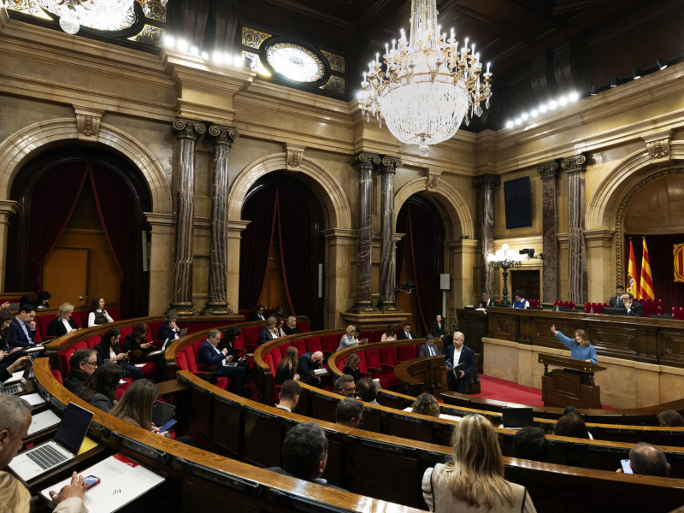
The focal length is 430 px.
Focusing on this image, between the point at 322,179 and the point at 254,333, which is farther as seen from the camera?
the point at 322,179

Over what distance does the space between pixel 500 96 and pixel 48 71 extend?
1058 centimetres

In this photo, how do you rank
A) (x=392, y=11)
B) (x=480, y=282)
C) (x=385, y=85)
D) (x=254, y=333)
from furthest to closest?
(x=480, y=282), (x=392, y=11), (x=254, y=333), (x=385, y=85)

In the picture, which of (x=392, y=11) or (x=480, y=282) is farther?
(x=480, y=282)

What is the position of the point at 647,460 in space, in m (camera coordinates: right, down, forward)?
(1.48, 0.99, 2.06)

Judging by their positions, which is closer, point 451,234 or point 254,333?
point 254,333

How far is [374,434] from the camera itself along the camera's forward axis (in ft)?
7.59

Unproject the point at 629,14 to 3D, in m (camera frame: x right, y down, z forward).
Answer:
(6.20, -5.22, 9.17)

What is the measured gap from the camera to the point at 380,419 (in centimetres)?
307

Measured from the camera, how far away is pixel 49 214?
7.99 meters

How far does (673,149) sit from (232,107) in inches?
343

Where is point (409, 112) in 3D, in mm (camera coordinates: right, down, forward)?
(1004, -2129, 6293)

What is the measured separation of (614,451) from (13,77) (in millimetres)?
9307

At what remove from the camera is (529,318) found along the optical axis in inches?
334

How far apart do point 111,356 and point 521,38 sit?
11119 millimetres

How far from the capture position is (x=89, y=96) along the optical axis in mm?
7578

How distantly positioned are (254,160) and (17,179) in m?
4.29

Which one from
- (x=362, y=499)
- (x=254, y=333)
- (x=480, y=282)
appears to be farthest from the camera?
(x=480, y=282)

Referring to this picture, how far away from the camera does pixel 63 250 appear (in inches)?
335

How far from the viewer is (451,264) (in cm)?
1225

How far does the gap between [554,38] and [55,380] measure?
11888 millimetres

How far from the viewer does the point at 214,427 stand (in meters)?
3.20

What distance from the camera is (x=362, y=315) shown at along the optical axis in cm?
953
